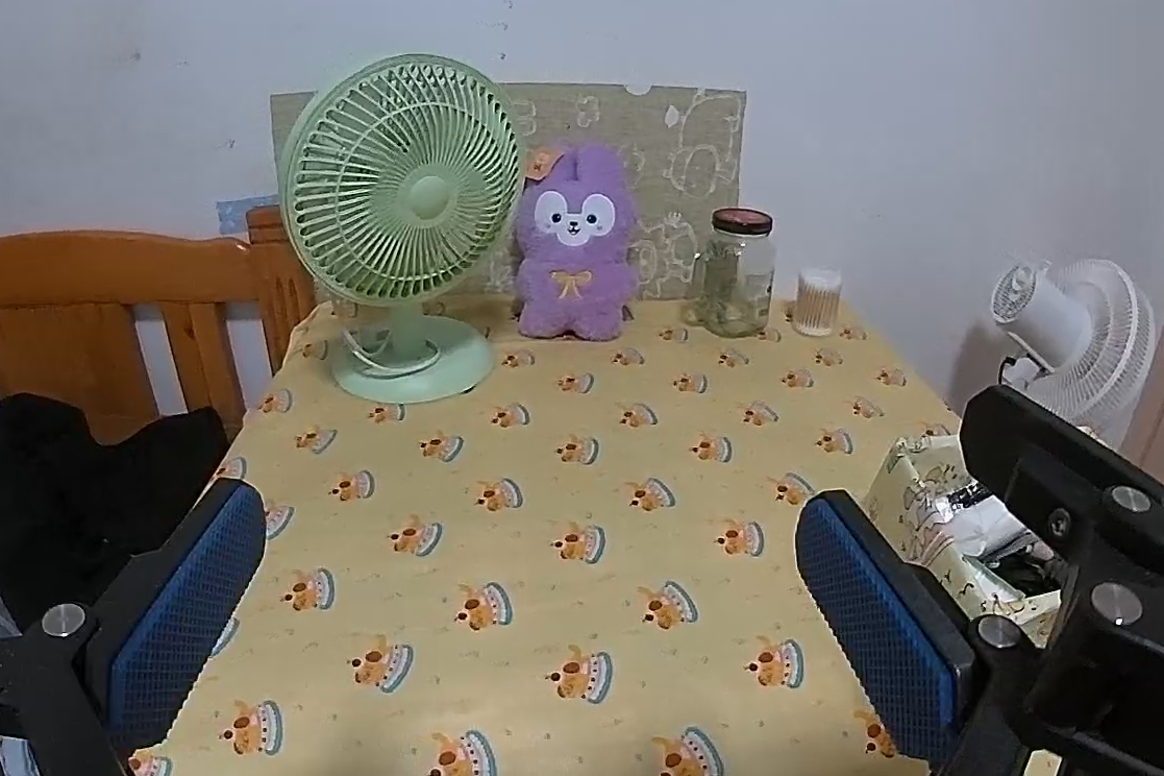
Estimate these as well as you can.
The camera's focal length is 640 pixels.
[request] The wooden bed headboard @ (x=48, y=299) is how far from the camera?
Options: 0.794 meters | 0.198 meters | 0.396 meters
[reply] 0.794 meters
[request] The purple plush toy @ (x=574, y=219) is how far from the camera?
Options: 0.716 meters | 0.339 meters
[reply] 0.716 meters
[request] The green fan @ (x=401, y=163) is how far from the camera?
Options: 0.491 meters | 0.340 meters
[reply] 0.491 meters
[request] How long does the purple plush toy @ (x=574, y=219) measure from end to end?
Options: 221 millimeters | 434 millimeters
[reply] 221 millimeters
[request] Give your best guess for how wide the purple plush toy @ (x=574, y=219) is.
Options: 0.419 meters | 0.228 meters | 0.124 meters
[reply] 0.124 meters
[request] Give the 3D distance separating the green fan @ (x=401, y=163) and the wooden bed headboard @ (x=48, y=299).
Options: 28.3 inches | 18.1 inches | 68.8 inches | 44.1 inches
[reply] 28.3 inches
